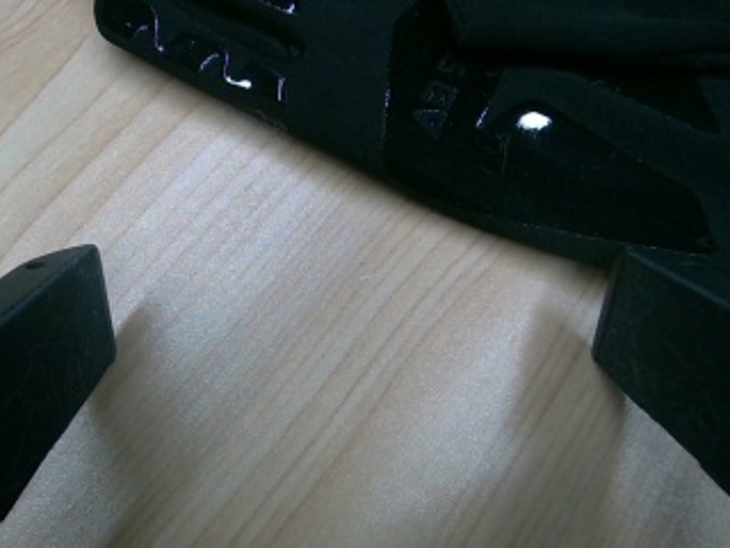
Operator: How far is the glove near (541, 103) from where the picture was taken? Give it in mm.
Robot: 108
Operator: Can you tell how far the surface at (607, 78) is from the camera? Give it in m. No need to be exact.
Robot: 0.11
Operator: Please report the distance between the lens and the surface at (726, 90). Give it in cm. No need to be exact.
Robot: 11
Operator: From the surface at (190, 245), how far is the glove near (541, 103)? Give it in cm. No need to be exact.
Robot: 8
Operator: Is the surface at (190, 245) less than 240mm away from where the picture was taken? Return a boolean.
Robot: true
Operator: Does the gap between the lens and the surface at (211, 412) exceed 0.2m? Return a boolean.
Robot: false
